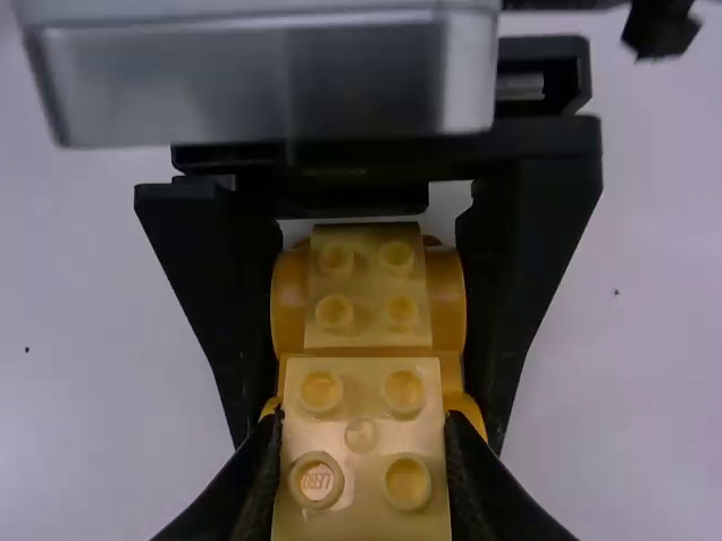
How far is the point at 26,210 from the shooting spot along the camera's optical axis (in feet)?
0.61

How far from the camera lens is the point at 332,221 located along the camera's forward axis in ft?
0.57

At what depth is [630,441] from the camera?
0.13 metres

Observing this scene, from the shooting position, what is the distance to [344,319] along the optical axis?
108 mm

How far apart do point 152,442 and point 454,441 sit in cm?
9.9

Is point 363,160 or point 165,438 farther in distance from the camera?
point 165,438

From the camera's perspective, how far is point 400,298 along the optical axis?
11.1 cm

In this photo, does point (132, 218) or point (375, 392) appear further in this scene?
point (132, 218)

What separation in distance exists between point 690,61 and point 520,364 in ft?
0.77

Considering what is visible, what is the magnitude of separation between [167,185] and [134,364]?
0.268 ft

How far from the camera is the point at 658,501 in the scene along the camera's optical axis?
125mm

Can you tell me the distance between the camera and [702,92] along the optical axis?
0.737ft

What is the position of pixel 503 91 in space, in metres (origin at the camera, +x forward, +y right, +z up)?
(0.103, 0.033, 0.041)

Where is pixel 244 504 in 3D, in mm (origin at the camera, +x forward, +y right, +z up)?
(64, -17, -34)

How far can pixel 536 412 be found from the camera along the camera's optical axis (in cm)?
13.9

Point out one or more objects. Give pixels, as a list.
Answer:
- pale yellow brick [361, 437]

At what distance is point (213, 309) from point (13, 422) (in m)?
0.09
